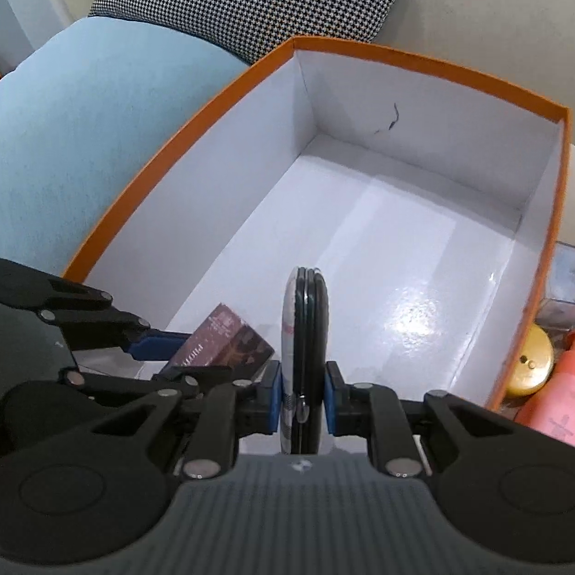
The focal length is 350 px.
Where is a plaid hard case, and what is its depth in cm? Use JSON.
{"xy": [304, 345], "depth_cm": 11.9}
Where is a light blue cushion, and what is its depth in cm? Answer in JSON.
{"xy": [79, 130], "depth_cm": 26.1}
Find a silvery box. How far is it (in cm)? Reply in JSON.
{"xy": [572, 277], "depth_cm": 16.3}
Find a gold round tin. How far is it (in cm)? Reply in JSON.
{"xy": [532, 361], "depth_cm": 17.4}
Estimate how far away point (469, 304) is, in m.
0.210
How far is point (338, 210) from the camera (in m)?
0.260
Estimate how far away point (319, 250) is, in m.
0.250
